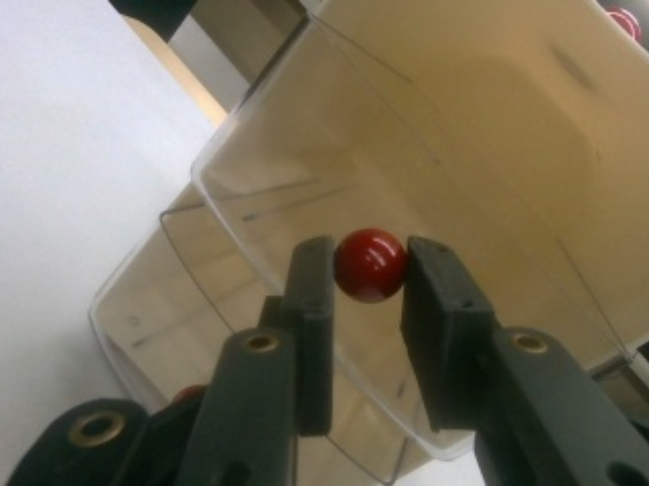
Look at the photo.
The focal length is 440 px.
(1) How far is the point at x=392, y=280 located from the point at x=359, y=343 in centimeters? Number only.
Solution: 2.8
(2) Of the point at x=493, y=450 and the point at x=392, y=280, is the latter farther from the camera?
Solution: Yes.
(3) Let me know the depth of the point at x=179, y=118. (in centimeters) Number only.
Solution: 39.7
